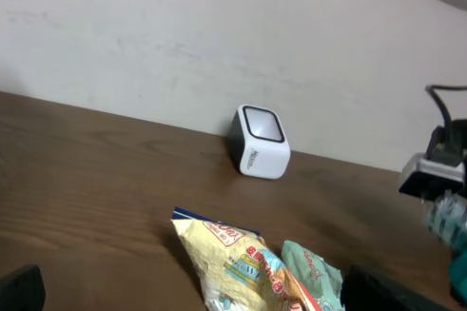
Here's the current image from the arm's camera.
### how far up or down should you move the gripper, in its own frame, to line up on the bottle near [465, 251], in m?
The gripper's vertical error to the bottle near [465, 251], expressed in its own frame, is 0.102m down.

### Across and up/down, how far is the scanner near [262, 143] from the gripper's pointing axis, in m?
Aligning the claw with the scanner near [262, 143] in the end effector's frame takes 0.116m to the right and 0.107m down.

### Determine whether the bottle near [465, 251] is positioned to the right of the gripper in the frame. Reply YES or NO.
YES

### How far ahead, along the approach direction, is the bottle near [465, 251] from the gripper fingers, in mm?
Estimated 132mm.

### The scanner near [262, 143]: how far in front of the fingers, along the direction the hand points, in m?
0.400m ahead.

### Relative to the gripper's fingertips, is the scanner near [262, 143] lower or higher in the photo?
In the photo, the scanner near [262, 143] appears higher than the gripper's fingertips.

